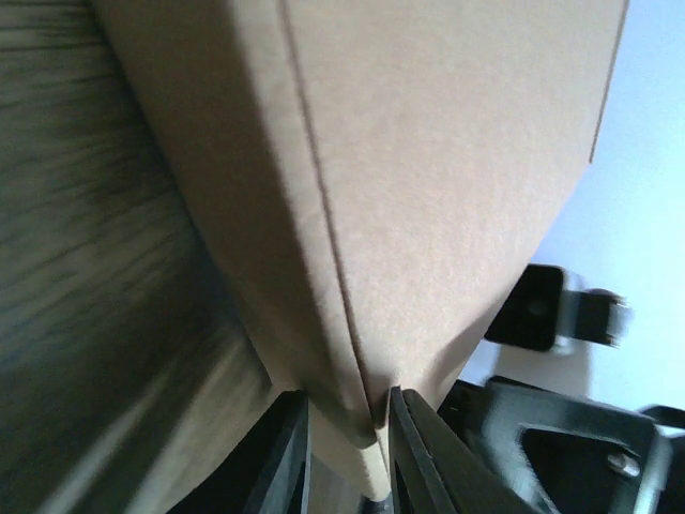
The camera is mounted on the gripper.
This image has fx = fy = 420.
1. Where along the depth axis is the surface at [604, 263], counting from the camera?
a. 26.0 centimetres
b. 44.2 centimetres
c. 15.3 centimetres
b
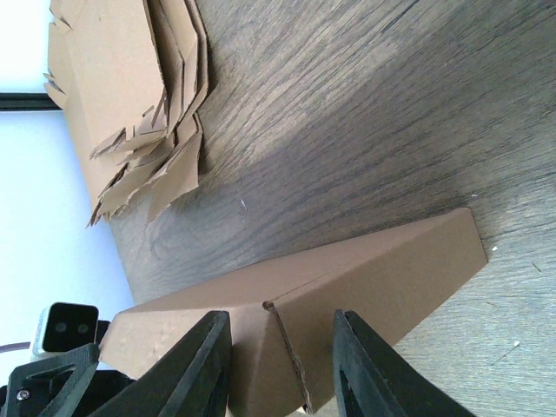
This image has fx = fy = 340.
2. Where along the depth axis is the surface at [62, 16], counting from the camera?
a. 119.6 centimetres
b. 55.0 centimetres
b
